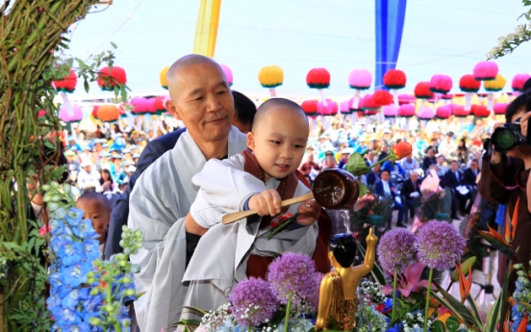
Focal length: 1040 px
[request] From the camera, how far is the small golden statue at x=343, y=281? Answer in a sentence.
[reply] The small golden statue at x=343, y=281 has a depth from the camera of 207 cm.
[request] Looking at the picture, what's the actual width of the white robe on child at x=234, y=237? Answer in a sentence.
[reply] Side to side, the width of the white robe on child at x=234, y=237 is about 39 cm.
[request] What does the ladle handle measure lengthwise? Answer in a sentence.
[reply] Taking its longest dimension, the ladle handle measures about 20 cm.
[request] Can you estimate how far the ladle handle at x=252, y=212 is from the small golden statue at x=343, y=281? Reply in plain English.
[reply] Straight-line distance, the small golden statue at x=343, y=281 to the ladle handle at x=252, y=212: 28 cm.
